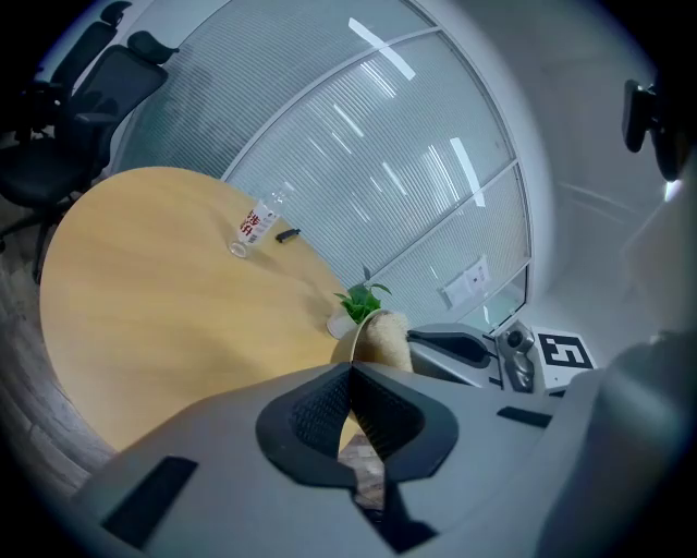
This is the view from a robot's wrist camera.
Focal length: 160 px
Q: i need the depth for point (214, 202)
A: About 17.1 inches from the camera.
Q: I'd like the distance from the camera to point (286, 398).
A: Depth: 2.4 inches.
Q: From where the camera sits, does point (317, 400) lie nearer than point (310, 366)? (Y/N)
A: Y
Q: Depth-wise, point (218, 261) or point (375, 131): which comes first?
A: Should be point (218, 261).
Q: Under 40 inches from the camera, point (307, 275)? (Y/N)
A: Y
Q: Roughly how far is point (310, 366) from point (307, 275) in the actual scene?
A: Roughly 15.1 inches in a straight line.
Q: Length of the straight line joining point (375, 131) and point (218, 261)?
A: ~38.7 inches
